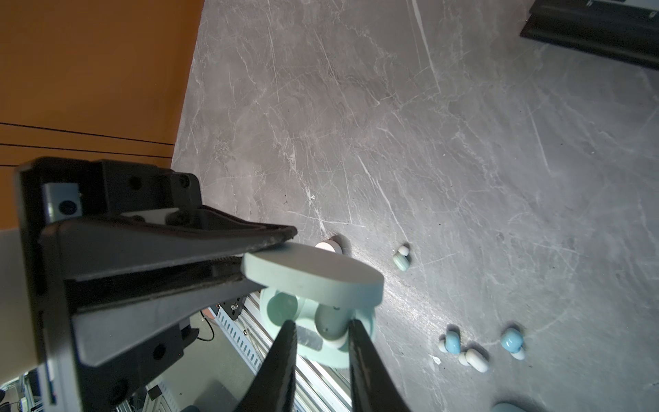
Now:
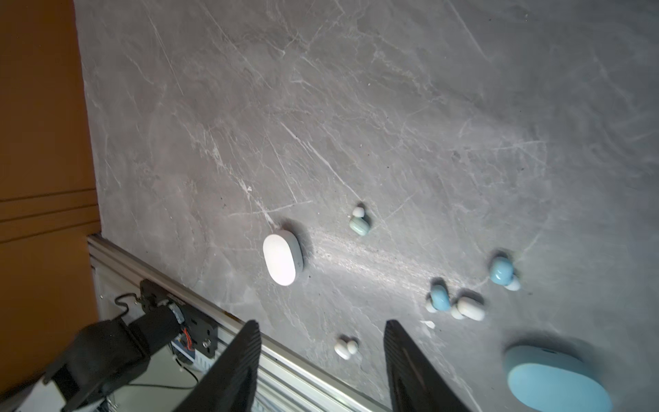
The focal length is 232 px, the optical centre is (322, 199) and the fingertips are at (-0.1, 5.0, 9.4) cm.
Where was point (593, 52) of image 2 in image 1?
[639, 200]
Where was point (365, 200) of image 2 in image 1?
[411, 243]
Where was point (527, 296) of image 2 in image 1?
[527, 367]
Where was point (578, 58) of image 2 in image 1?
[625, 200]
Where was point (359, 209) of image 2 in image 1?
[404, 249]
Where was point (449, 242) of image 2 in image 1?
[474, 302]
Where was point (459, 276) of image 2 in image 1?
[474, 331]
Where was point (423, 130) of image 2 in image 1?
[479, 207]
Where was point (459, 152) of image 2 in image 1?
[504, 235]
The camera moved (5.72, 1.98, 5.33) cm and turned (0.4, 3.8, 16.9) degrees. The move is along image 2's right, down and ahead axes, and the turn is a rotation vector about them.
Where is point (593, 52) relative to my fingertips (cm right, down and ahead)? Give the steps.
In image 1: (639, 200)
Lens distortion: small, but non-square pixels can throw off triangulation
Depth ~ 15.2 cm
Right of the camera ~ 17.9 cm
Down from the camera ~ -9.0 cm
From the fingertips = (right, down, depth) - fingertips = (17.9, -9.0, 15.2) - (-0.1, 5.0, 9.4) = (18.0, -14.0, 5.8) cm
Between the fingers? no
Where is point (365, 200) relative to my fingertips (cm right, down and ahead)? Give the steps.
In image 1: (411, 243)
Lens distortion: small
With the camera's turn undone = (411, 243) rotated by (-0.4, -3.8, -16.9) degrees = (403, 219)
Shift in x = 403 - 365 = 38 px
Pixels from centre = 403 - 322 = 81 px
Depth = (focal length * move right - pixels from centre * move ahead) / shift = (232 * 5.72 - 81 * 5.33) / 38 = (1327.04 - 431.73) / 38 = 895.31 / 38 = 23.6 cm
Right of the camera = (x - centre x) * depth / focal length = (365 - 322) * 23.6 / 232 = 4.4 cm
Down from the camera = (y - centre y) * depth / focal length = (200 - 199) * 23.6 / 232 = 0.1 cm
From the fingertips = (right, down, depth) - fingertips = (4.4, 0.1, 23.6) - (-0.1, 5.0, 9.4) = (4.5, -4.9, 14.2) cm
Between the fingers? no
